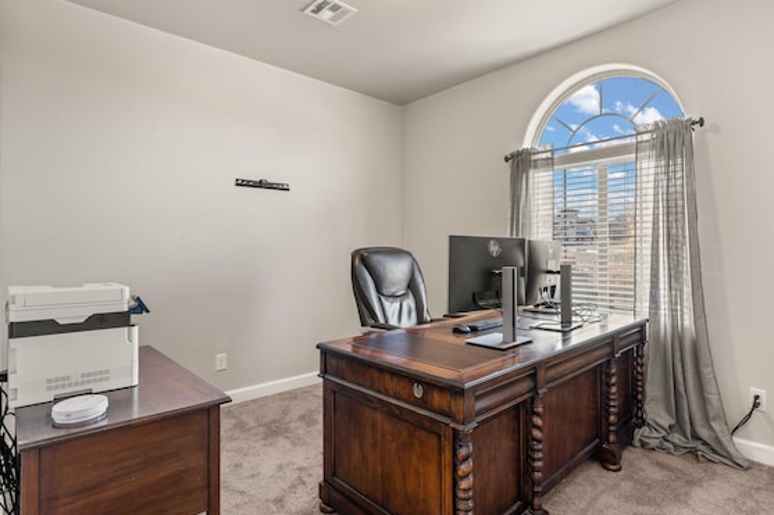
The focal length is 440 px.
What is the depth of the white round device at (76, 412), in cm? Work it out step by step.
Endpoints: (50, 415), (108, 405)
True size ~ 15.7 cm
Apparent size = sqrt((108 - 50)**2 + (415 - 405)**2) = 59 px
Distance from the camera = focal length * true size / apparent size = 440 * 15.7 / 59 = 117.1 cm
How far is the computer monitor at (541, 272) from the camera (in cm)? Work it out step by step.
Endpoints: (542, 239), (539, 303)
True size ~ 32.8 cm
Apparent size = sqrt((542 - 539)**2 + (303 - 239)**2) = 64 px
Distance from the camera = focal length * true size / apparent size = 440 * 32.8 / 64 = 225.5 cm
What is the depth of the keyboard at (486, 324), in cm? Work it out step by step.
Endpoints: (468, 327), (502, 322)
True size ~ 18.0 cm
Apparent size = sqrt((502 - 468)**2 + (327 - 322)**2) = 34 px
Distance from the camera = focal length * true size / apparent size = 440 * 18.0 / 34 = 232.9 cm
